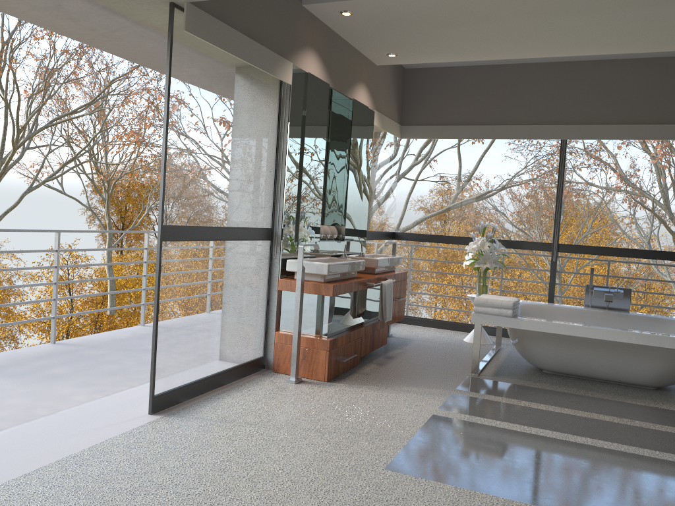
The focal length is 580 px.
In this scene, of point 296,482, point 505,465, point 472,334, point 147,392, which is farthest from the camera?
point 472,334

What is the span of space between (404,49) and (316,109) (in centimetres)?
126

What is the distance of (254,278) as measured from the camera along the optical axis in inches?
258

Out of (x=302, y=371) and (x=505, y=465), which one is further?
(x=302, y=371)

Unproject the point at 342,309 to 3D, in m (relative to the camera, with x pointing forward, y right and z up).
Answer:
(4.51, 0.04, -0.48)

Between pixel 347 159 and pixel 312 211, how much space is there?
88 centimetres

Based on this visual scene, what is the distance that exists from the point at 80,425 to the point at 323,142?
9.34 feet

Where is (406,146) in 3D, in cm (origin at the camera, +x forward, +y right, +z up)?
(2079, 245, 358)

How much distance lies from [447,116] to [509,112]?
68cm

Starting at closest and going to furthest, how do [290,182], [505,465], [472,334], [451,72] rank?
1. [505,465]
2. [290,182]
3. [472,334]
4. [451,72]

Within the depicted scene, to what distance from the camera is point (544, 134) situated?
6231 millimetres

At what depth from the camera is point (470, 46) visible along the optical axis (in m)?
5.16

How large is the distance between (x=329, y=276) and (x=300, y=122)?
1213 mm

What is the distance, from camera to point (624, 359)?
4509 mm

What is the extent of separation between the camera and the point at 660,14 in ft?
13.7

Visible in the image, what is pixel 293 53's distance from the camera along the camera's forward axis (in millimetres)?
4360

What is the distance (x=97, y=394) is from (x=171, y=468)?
48.1 inches

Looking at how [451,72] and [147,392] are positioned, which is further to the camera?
[451,72]

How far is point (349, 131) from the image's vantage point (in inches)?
214

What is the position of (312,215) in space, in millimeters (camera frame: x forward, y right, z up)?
(4812, -204, 264)

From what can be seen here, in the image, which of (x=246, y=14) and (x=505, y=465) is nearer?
(x=505, y=465)

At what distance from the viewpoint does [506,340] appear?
6.33 m

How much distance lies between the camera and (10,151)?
23375 mm
